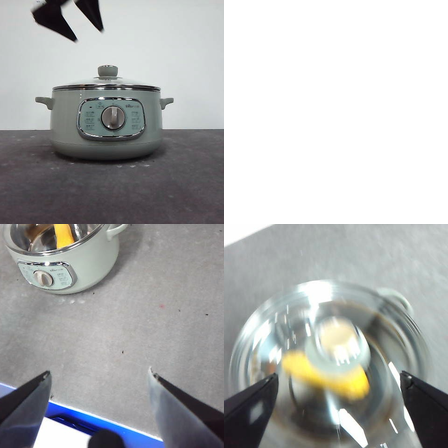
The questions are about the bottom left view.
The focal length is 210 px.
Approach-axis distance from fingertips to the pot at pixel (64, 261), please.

31.0 cm

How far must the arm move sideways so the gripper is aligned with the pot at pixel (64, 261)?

7.2 cm left

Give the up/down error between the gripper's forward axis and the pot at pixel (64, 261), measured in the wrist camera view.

5.8 cm up

